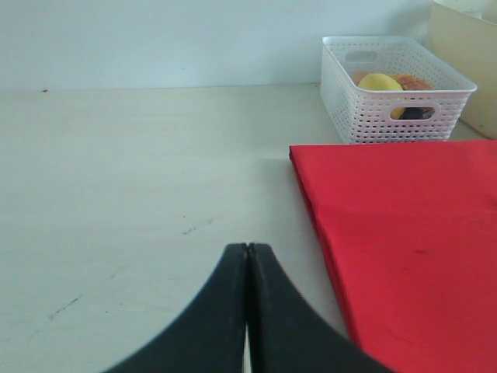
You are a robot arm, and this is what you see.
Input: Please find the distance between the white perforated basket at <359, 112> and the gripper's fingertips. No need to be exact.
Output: About 38cm
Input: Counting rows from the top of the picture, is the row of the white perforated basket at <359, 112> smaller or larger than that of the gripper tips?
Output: Smaller
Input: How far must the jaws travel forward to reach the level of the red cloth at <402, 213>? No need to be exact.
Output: About 24cm
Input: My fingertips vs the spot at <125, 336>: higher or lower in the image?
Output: Higher
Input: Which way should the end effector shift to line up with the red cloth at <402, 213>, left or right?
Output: Right
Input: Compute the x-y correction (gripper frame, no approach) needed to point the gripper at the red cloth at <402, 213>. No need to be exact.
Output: Right: 15cm, then down: 10cm
